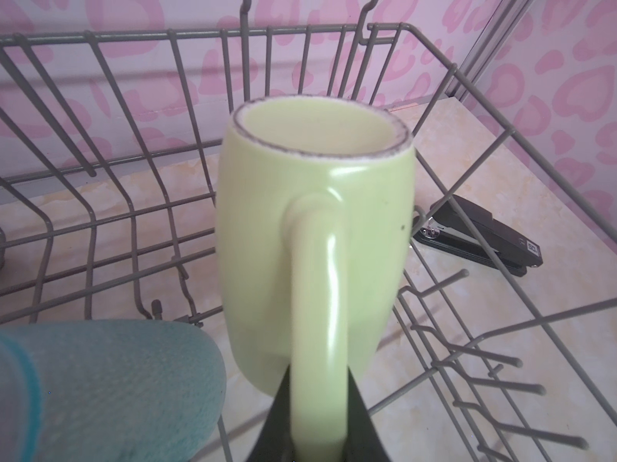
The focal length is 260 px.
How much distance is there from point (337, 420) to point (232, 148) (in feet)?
0.22

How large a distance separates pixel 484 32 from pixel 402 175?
0.57 m

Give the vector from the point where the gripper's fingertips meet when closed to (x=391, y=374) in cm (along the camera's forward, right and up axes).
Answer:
(14.1, 7.4, -7.2)

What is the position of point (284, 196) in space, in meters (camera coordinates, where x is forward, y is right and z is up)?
(0.063, -0.006, 0.008)

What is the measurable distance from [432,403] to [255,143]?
0.869 ft

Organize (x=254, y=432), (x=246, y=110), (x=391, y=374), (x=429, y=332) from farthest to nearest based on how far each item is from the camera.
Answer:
(x=429, y=332) → (x=391, y=374) → (x=254, y=432) → (x=246, y=110)

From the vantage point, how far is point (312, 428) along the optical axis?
0.06m

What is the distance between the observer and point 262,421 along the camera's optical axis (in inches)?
7.89

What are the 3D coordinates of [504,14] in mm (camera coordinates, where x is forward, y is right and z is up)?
(419, 325, 336)

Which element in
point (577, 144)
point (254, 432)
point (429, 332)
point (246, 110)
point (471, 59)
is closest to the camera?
point (246, 110)

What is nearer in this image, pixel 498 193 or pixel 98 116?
pixel 98 116

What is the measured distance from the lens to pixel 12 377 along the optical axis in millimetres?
74

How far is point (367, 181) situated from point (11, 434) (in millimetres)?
112

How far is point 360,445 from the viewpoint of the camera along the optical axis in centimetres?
5.9

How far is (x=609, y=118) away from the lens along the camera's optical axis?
378 millimetres

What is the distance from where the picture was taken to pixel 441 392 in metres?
0.23

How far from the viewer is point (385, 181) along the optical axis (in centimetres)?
6.7

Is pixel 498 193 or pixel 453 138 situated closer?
pixel 498 193

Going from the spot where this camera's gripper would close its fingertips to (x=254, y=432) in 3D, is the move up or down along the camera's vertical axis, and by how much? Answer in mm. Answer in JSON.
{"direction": "down", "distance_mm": 91}

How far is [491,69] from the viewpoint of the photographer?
48.5 cm

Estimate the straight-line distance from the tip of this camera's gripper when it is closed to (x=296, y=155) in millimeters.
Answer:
75

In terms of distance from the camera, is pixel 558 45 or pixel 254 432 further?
pixel 558 45

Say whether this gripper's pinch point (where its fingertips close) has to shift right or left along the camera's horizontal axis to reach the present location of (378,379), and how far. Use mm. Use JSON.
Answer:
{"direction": "right", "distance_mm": 61}

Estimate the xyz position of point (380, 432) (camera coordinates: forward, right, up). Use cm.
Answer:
(21.3, 6.0, -15.6)

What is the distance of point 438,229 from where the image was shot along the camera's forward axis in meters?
0.31

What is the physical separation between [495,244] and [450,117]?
275 mm

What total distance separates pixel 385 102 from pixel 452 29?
14.0 cm
